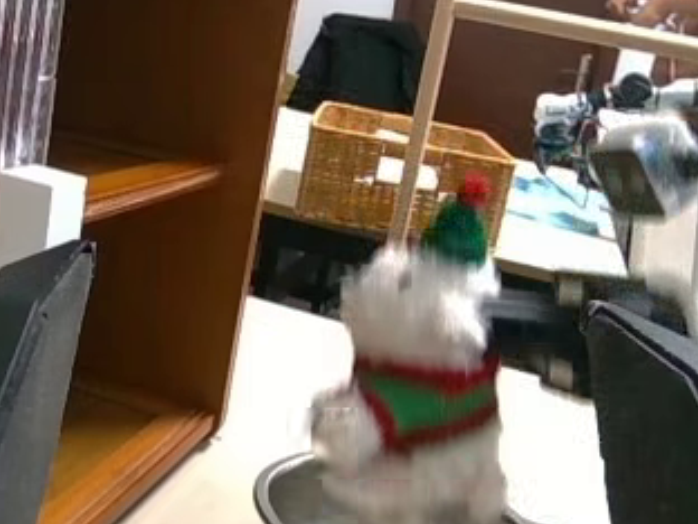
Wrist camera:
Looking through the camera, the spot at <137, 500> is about 19 in away.
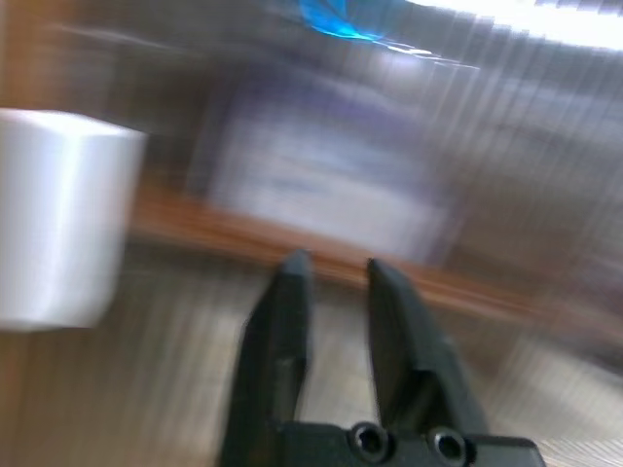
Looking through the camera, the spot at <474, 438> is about 2 in away.
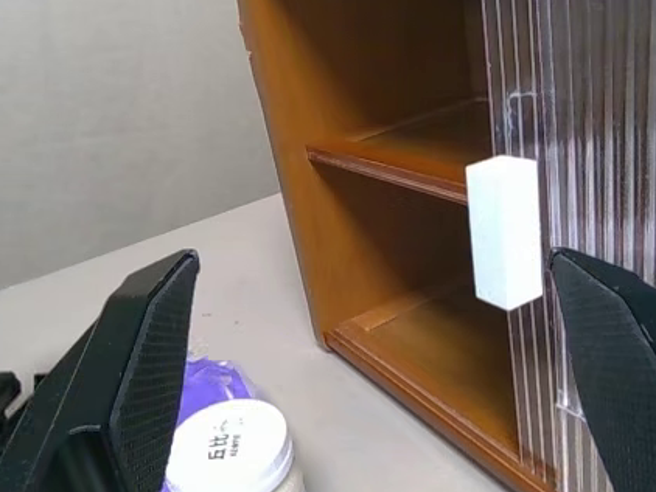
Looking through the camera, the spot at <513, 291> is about 10 in away.
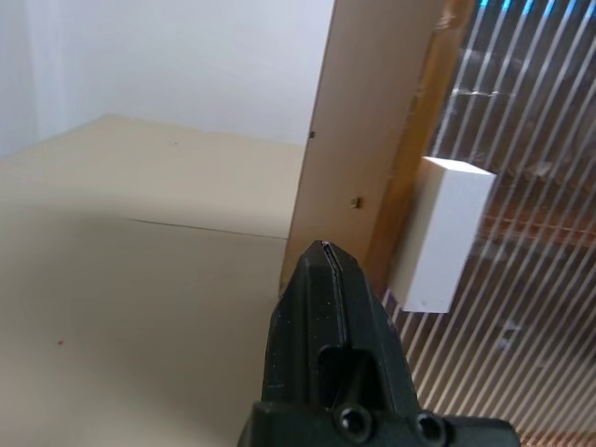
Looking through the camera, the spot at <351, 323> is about 3 in away.
